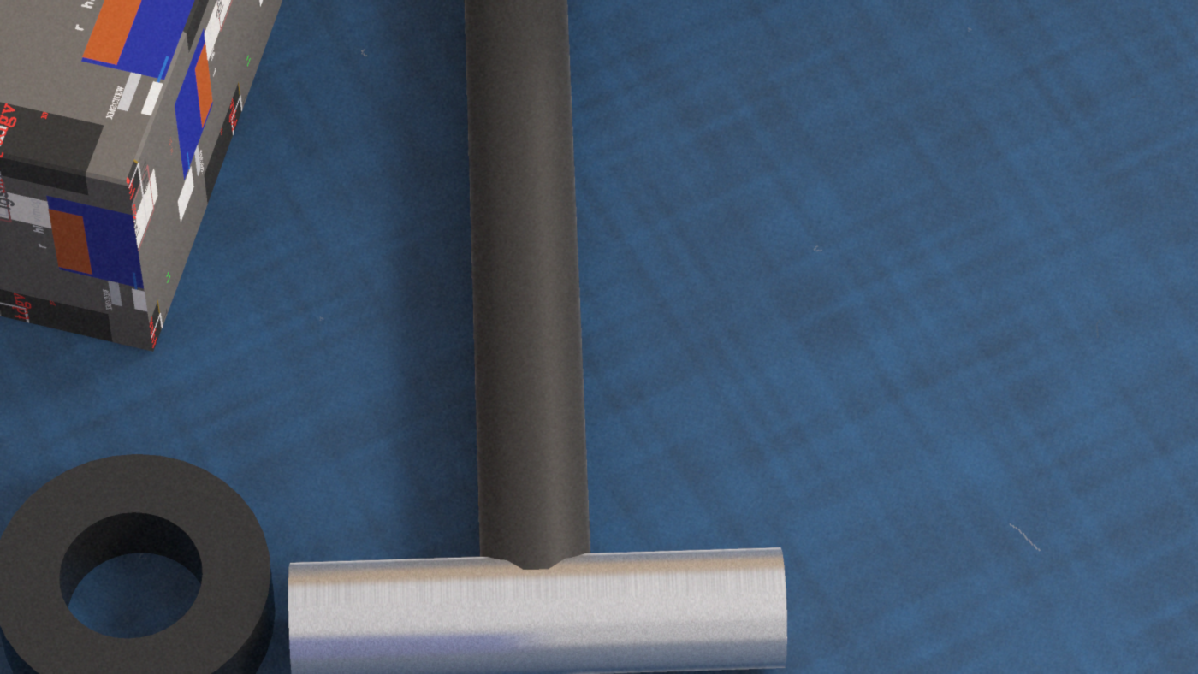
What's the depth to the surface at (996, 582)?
Around 105.1 centimetres.
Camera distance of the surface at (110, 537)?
Around 104.5 centimetres.
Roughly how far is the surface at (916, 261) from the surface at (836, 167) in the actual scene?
Around 3.2 centimetres.
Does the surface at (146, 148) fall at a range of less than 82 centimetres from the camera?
No.
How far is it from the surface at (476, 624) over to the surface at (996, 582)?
Around 12.3 centimetres.
